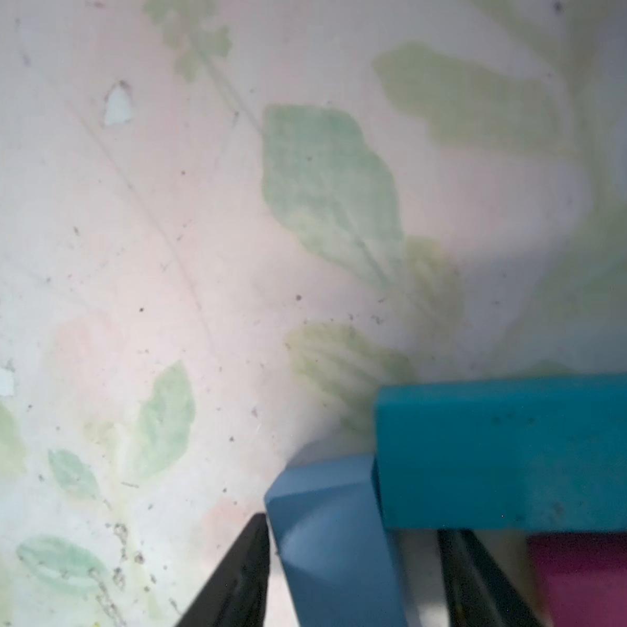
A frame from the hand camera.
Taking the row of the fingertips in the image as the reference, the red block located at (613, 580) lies below it.
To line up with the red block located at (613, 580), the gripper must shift right.
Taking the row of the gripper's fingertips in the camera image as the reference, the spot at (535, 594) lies below it.
